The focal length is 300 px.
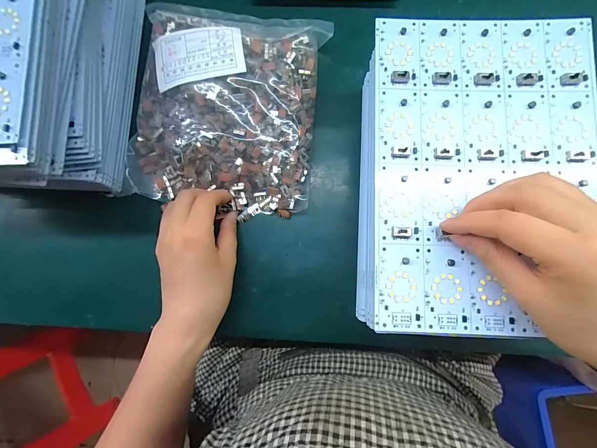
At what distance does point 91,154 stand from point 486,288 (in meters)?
0.334

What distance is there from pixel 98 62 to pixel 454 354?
510 mm

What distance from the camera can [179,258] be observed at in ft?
0.786

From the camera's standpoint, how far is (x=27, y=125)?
8.22 inches

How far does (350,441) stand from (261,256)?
0.180m

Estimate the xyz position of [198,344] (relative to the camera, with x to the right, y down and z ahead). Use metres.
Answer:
(-0.083, 0.099, 0.250)

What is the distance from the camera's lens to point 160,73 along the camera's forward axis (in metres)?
0.282

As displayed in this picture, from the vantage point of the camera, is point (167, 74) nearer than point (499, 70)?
No

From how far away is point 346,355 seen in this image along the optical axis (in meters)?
0.324

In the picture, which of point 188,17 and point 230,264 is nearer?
point 230,264

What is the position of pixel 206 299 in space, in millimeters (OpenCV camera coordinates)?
(-76, 62, 248)

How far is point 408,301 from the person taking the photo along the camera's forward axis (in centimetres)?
20.7

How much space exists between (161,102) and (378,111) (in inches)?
8.29

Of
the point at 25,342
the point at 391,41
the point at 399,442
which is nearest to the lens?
the point at 399,442

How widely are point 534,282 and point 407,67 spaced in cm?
17.5

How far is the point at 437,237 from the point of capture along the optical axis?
211mm

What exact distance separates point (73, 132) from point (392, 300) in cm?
28.9

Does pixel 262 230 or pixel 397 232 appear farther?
pixel 262 230

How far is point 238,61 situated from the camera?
272mm

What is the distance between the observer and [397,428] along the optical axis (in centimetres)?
16.9

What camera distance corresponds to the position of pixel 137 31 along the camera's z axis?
32.6cm

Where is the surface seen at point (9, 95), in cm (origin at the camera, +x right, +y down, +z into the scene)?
(-19.9, -8.8, 20.7)

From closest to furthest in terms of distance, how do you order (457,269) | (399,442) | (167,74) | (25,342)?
(399,442) → (457,269) → (167,74) → (25,342)
